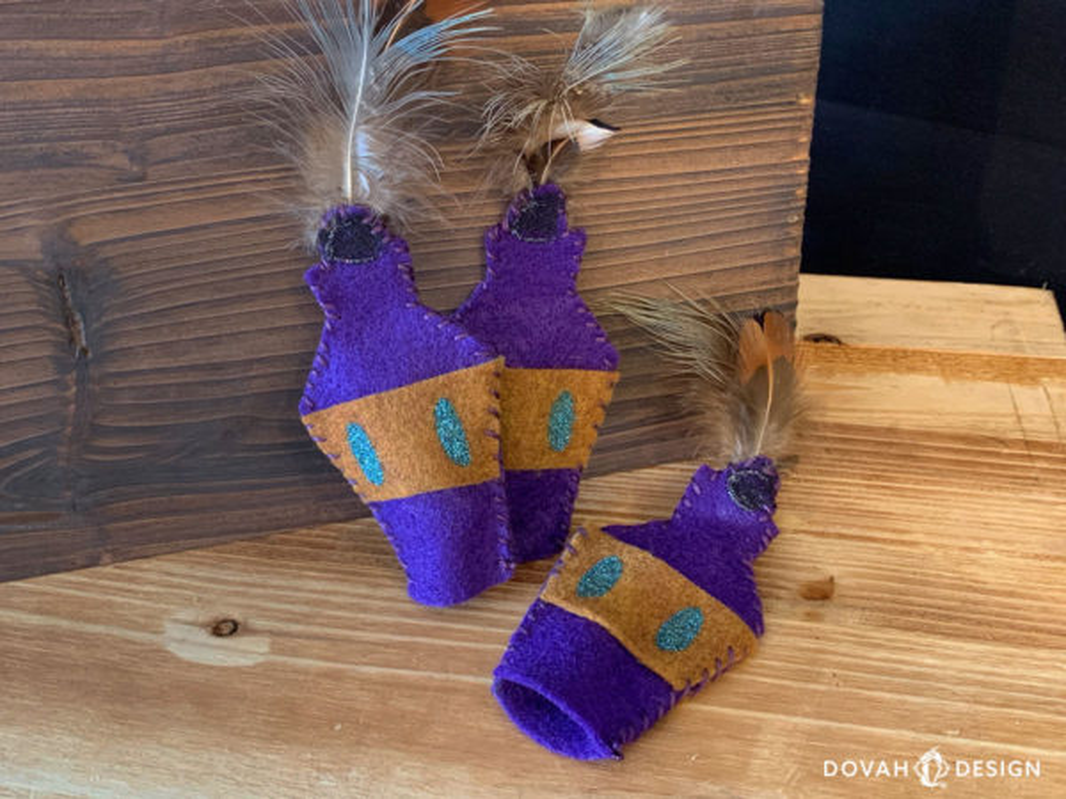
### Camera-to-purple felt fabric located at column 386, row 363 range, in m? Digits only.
0.474

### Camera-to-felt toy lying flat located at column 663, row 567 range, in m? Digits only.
0.481

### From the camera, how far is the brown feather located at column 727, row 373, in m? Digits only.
0.515

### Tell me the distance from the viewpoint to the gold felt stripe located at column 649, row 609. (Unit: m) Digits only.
0.470

